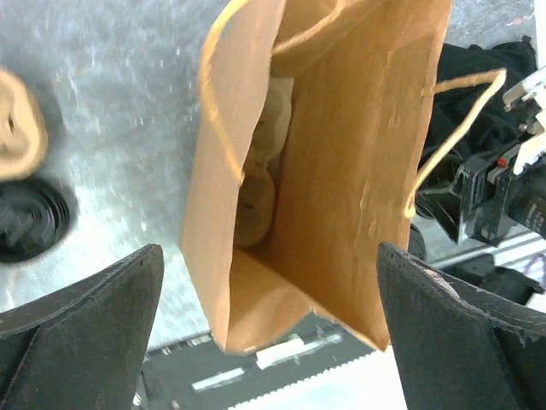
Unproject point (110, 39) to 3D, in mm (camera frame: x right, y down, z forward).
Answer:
(-197, -200, 444)

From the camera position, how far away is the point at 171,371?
492mm

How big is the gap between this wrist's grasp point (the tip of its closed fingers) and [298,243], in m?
0.252

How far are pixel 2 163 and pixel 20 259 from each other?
104 millimetres

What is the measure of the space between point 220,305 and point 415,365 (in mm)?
119

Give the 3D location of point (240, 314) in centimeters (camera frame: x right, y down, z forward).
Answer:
(-2.0, 6.8, 22.8)

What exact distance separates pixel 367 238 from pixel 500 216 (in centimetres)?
14.9

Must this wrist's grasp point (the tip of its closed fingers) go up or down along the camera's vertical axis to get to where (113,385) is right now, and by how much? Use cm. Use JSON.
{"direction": "down", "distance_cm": 3.1}

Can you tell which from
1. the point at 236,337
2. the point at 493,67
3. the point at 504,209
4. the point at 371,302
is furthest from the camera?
the point at 493,67

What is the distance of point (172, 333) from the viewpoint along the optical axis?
491 millimetres

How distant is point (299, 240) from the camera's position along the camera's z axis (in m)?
0.396

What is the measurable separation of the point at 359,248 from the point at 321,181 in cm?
10.3

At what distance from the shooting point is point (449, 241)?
631mm

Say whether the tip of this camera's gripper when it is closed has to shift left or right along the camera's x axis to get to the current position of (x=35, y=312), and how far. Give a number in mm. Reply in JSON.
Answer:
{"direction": "left", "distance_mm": 52}

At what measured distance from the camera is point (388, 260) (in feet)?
0.436

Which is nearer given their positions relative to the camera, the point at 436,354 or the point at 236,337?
the point at 436,354

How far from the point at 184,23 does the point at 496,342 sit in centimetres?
50.1

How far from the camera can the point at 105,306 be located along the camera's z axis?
97 mm

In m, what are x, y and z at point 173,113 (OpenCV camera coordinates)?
(-0.128, -0.118, 0.473)

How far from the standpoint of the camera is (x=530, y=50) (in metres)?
0.608

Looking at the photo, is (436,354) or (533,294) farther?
(533,294)

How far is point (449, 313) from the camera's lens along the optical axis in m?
0.088

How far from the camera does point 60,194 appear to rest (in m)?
0.437

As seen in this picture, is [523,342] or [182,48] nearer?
[523,342]

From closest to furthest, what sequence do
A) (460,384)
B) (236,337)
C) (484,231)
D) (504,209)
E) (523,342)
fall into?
(523,342) → (460,384) → (236,337) → (504,209) → (484,231)

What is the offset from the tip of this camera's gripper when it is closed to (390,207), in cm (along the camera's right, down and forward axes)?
(8.2, -1.7, 10.2)

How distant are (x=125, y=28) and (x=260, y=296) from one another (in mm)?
384
